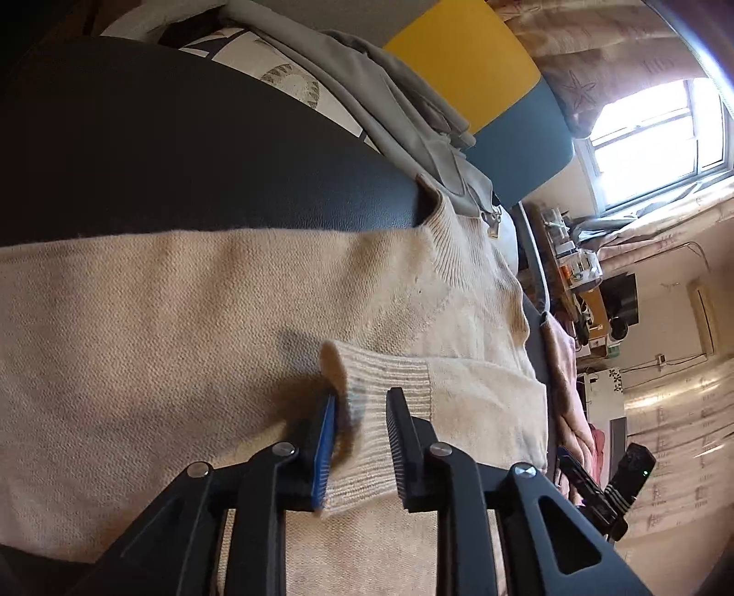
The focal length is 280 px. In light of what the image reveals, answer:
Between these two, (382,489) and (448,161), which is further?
(448,161)

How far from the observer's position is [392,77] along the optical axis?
46.3cm

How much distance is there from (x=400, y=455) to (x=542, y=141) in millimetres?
1066

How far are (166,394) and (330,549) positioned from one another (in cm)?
11.2

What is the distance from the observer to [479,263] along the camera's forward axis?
324 mm

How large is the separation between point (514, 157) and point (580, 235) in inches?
36.41

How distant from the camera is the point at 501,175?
0.80 meters

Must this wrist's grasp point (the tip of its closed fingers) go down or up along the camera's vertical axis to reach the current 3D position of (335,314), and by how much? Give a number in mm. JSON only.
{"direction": "up", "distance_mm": 37}

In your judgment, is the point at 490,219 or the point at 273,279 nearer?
the point at 273,279

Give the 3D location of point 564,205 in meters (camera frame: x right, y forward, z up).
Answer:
(1.130, 1.178, 0.632)

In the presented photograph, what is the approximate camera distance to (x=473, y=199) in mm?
616

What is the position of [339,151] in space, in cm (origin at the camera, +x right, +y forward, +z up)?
(-2.1, 22.6, 15.4)

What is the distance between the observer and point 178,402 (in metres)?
0.10

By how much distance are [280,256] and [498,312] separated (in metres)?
0.28

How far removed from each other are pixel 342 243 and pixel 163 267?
0.362 ft

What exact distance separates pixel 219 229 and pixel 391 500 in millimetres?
186

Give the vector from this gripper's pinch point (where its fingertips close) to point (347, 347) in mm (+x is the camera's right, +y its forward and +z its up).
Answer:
(-7, 8, 20)

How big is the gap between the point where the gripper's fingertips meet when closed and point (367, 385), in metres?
0.01

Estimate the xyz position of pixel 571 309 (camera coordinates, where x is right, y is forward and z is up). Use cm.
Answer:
(112.0, 120.4, 4.7)

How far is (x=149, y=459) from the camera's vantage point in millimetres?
81

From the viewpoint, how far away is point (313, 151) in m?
0.20

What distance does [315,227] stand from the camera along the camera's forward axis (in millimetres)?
183

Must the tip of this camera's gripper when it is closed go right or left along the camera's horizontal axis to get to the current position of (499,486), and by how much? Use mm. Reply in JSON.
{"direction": "right", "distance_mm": 40}

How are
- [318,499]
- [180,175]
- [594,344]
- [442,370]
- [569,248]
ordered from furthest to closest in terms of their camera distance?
1. [594,344]
2. [569,248]
3. [442,370]
4. [180,175]
5. [318,499]

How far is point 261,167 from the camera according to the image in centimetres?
16.5

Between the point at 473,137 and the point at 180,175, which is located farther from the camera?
the point at 473,137

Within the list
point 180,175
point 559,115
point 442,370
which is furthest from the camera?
point 559,115
